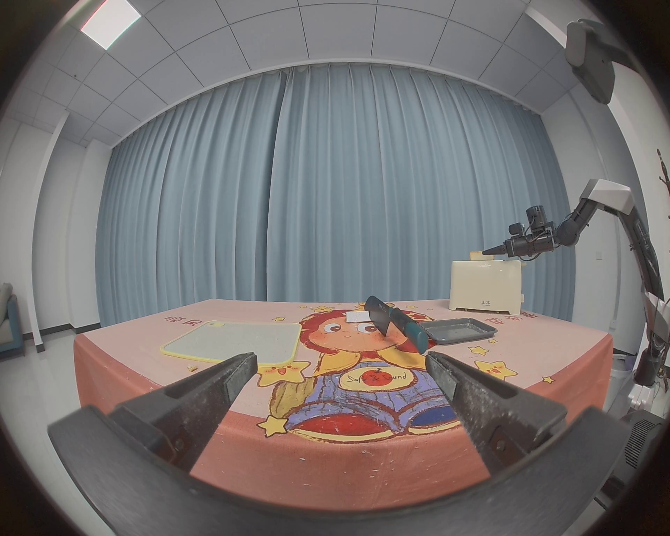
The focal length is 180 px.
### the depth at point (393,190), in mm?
1169 mm.

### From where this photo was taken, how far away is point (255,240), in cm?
118.5 cm.

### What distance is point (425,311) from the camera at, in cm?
53.0 cm.

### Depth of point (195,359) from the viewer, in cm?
22.9 cm.

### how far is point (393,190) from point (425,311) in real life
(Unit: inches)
36.9 in.

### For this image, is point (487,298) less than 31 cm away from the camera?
Nope.

